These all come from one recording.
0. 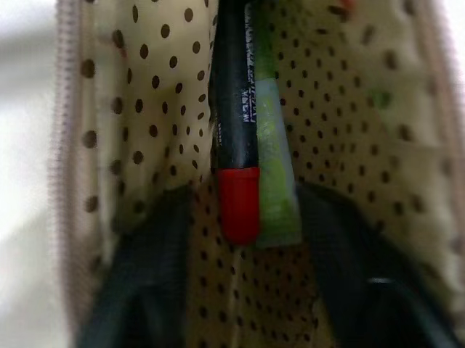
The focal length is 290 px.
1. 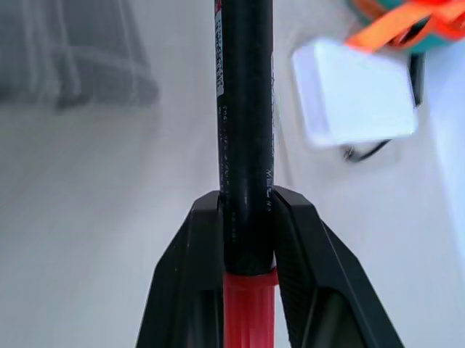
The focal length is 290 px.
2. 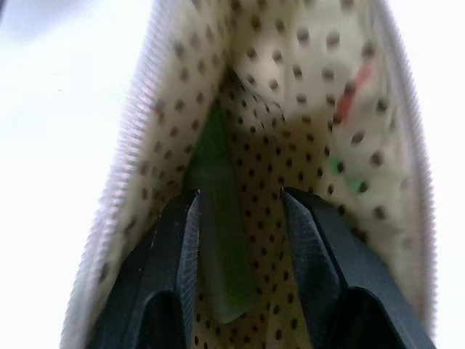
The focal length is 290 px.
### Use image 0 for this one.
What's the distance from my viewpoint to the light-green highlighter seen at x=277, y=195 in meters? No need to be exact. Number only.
0.12

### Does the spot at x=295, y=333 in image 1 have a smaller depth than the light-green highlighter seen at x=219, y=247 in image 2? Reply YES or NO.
YES

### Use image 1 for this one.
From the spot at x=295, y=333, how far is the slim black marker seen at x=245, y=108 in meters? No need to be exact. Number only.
0.06

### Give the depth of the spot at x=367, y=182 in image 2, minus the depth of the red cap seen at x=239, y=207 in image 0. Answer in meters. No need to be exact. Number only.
-0.04

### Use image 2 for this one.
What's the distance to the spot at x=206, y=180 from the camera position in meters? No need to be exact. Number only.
0.12

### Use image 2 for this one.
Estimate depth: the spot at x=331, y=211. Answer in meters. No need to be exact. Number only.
0.08

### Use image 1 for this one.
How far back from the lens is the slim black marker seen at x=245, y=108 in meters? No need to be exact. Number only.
0.09

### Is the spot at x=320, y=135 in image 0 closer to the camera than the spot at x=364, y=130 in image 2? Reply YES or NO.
NO

